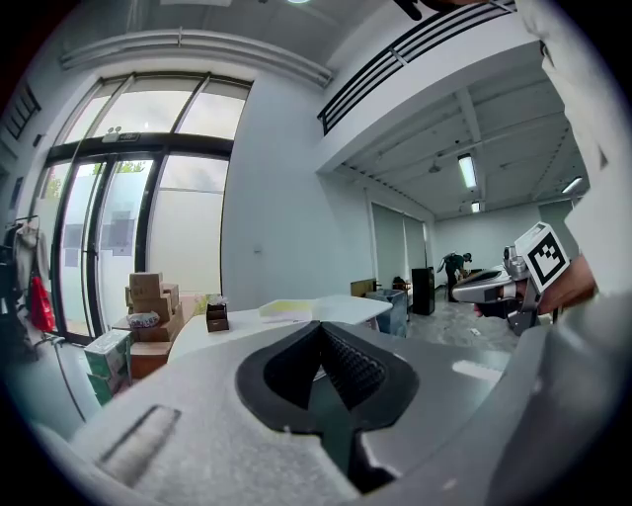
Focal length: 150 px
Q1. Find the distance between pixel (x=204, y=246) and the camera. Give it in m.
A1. 1.49 m.

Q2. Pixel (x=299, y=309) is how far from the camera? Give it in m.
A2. 0.91 m.

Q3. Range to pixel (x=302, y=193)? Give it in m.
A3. 1.90 m.

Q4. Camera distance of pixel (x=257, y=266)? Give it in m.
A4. 1.51 m.

